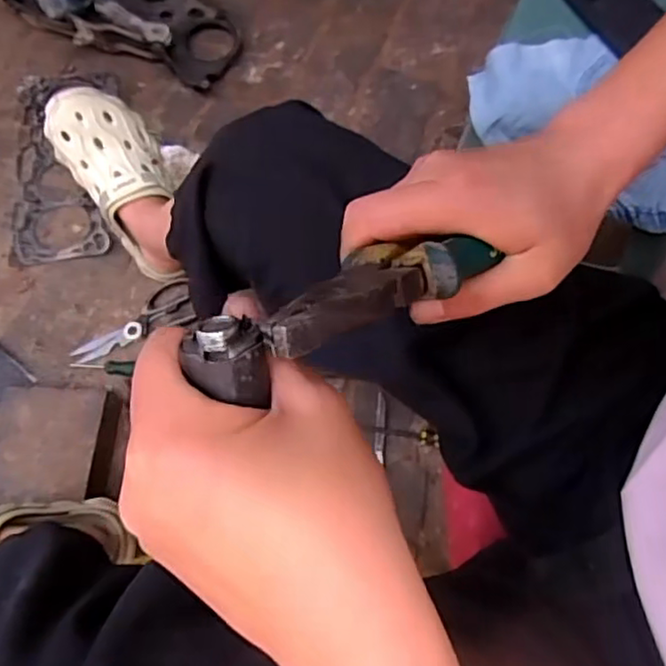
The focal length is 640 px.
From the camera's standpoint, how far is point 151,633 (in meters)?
0.281

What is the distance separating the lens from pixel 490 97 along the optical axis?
2.016 feet

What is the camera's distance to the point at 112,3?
992mm

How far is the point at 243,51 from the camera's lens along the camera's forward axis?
1.019 metres

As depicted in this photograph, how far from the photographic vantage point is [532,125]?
1.973ft

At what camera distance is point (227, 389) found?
0.203 metres

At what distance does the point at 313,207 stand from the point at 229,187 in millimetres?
60

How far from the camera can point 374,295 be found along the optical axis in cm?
22.4

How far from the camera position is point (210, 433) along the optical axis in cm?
19.2

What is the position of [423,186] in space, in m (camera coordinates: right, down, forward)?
(0.038, -0.063, 0.265)

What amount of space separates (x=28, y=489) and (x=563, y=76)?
0.699 m

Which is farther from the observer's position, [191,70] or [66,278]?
[191,70]

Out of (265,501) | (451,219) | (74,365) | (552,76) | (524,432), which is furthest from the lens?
(74,365)

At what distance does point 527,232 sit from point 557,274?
25 millimetres

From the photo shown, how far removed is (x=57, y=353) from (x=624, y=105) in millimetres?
746

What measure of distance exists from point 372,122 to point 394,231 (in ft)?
2.546

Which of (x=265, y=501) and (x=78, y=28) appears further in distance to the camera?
(x=78, y=28)

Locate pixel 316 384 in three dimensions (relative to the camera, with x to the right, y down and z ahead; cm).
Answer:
(-0.5, 1.6, 21.5)

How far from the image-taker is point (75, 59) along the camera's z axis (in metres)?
1.009

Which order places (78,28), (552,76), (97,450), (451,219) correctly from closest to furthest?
(451,219) → (552,76) → (97,450) → (78,28)

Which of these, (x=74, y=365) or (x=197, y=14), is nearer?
(x=74, y=365)

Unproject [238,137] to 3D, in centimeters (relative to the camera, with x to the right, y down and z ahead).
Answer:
(-6.3, -13.2, 42.4)

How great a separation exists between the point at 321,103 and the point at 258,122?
596 mm
